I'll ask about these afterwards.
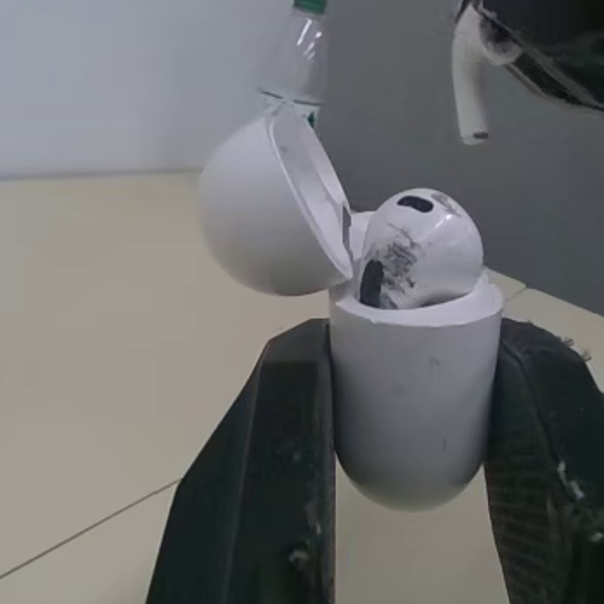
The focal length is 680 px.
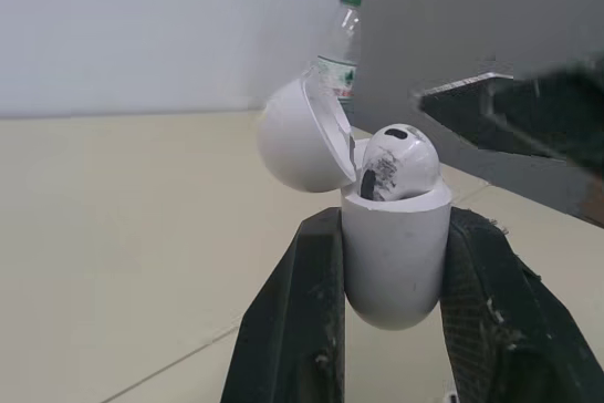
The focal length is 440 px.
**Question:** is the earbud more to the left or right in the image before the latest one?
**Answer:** Right

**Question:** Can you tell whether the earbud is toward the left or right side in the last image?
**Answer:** Right

